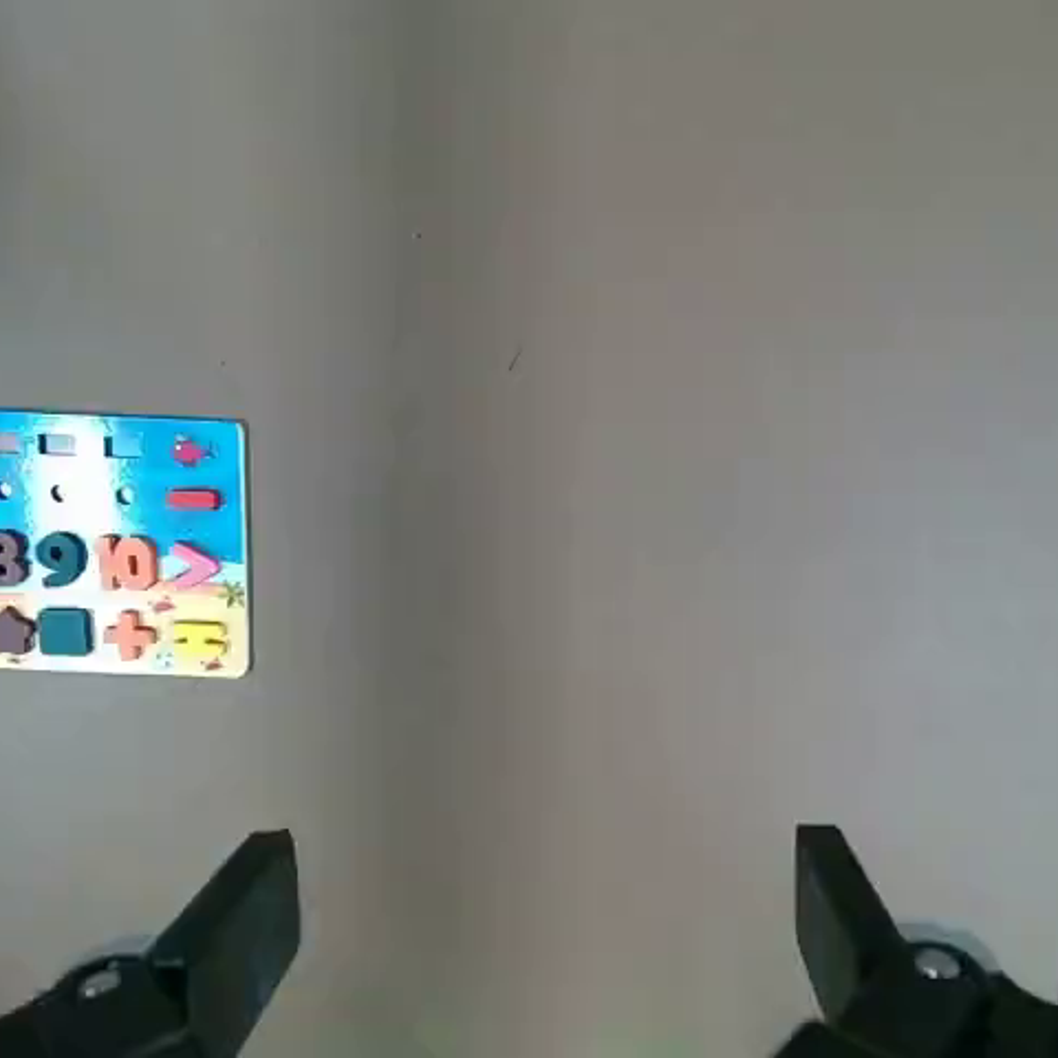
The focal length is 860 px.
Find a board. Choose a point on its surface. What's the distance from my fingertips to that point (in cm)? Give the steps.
Where the fingertips would meet: at (553, 832), depth ~ 15.6 cm
Board: at (65, 541), depth ~ 57.8 cm
Ahead = object depth - fingertip depth = 57.8 - 15.6 = 42.2 cm
Right of the fingertips ~ -35.7 cm
Down from the fingertips ~ -4.9 cm
Straight-line distance = sqrt(ahead**2 + right**2 + down**2) = sqrt(42.2**2 + (-35.7)**2 + (-4.9)**2) = 55.5 cm
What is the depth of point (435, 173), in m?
0.55
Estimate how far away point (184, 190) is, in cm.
54.8
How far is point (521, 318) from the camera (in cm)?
56.0
